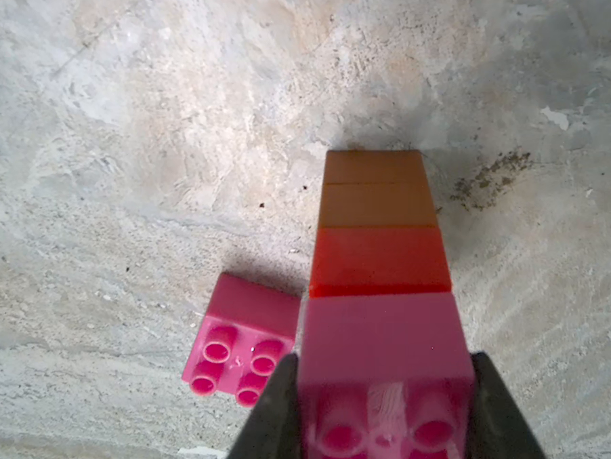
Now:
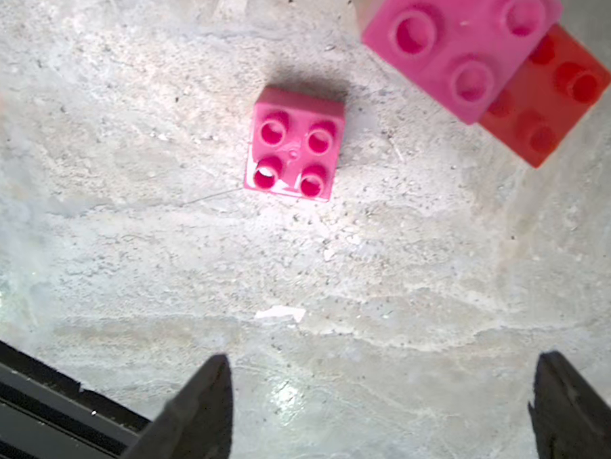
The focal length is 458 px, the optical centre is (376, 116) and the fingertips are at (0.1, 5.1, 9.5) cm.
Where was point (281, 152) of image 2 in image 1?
[224, 361]
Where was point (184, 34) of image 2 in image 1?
[144, 215]
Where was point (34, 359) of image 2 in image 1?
out of view
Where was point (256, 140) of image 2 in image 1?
[200, 347]
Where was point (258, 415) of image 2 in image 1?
out of view
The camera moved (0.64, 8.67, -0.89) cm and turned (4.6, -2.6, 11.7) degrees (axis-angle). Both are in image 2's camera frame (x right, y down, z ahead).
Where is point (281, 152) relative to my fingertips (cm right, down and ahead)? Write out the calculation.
Match in image 1: (224, 361)
Lens distortion: small
Corrected for the turn = (224, 361) rotated by (-4.6, 2.6, -11.7) degrees = (298, 432)
Shift in y = 432 - 152 = 280 px
Pixels from centre = 432 - 116 = 316 px
Depth = (focal length · move down - pixels from centre · move ahead) / shift = (458 · 8.67 - 316 · (-0.89)) / 280 = (3970.86 - (-281.24)) / 280 = 4252.1 / 280 = 15.2 cm
Right of the camera = (x - centre x) · depth / focal length = (281 - 376) · 15.2 / 458 = -3.2 cm
Down from the camera = (y - centre y) · depth / focal length = (152 - 116) · 15.2 / 458 = 1.2 cm
From the fingertips = (right, down, depth) - fingertips = (-3.2, 1.2, 15.2) - (0.1, 5.1, 9.5) = (-3.3, -3.9, 5.7) cm
Between the fingers? no
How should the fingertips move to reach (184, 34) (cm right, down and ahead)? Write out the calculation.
Match in image 1: (144, 215)
Lens distortion: small
Corrected for the turn = (144, 215) rotated by (-4.6, 2.6, -11.7) degrees = (193, 295)
Shift in y = 295 - 34 = 261 px
Pixels from centre = 295 - 116 = 179 px
Depth = (focal length · move down - pixels from centre · move ahead) / shift = (458 · 8.67 - 179 · (-0.89)) / 261 = (3970.86 - (-159.31)) / 261 = 4130.17 / 261 = 15.8 cm
Right of the camera = (x - centre x) · depth / focal length = (184 - 376) · 15.8 / 458 = -6.6 cm
Down from the camera = (y - centre y) · depth / focal length = (34 - 116) · 15.8 / 458 = -2.8 cm
From the fingertips = (right, down, depth) - fingertips = (-6.6, -2.8, 15.8) - (0.1, 5.1, 9.5) = (-6.7, -7.9, 6.3) cm
Between the fingers? no
